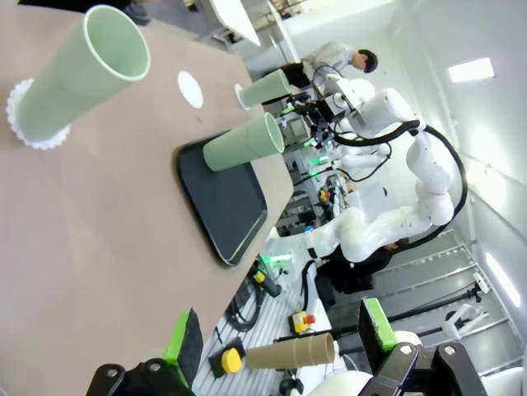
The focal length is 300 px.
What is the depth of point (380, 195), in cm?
246.2
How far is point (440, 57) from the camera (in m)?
3.14
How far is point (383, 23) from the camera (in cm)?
408.6
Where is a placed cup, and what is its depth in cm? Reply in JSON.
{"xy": [257, 139], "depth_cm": 56.8}
